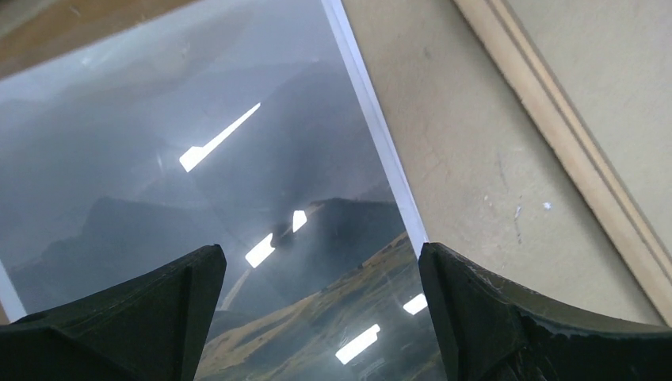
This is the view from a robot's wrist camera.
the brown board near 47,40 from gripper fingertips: 240 millimeters
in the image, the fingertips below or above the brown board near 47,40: below
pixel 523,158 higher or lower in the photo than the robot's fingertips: higher
